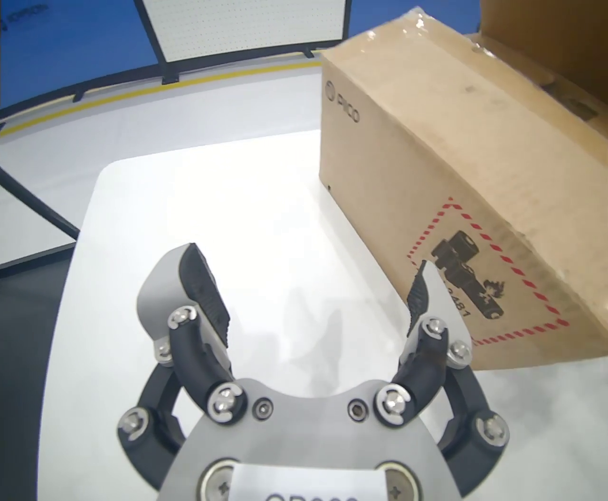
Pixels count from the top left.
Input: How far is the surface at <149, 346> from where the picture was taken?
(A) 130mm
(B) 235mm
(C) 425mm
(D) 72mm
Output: (B) 235mm
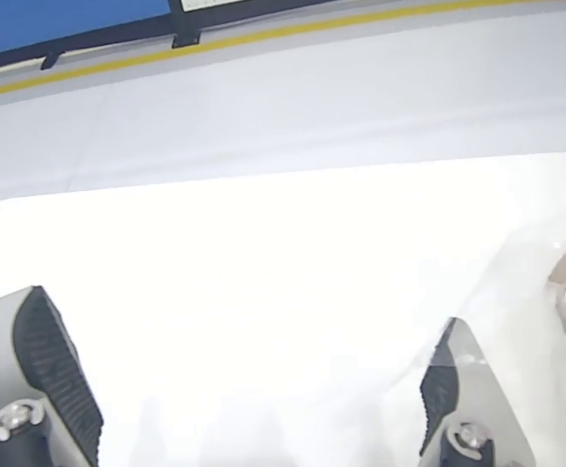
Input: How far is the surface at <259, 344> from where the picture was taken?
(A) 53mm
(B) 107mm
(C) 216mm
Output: (C) 216mm
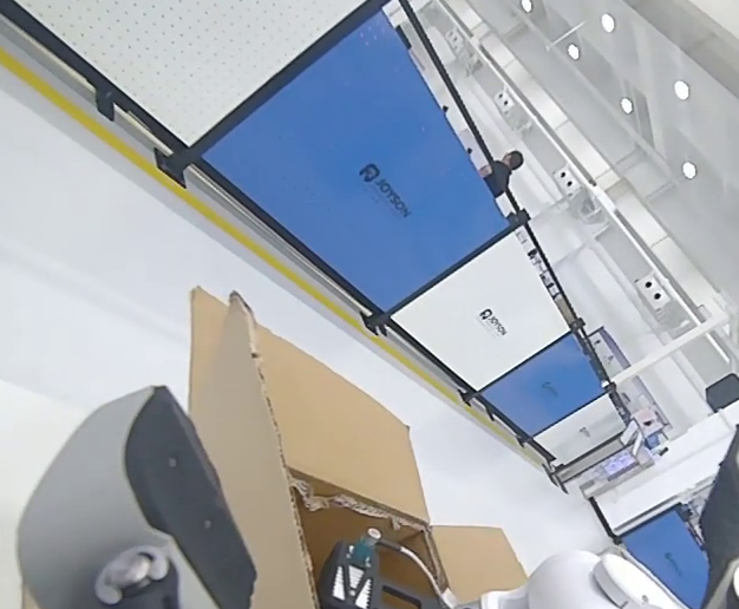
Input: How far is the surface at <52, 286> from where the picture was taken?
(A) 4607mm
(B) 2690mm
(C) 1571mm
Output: (C) 1571mm
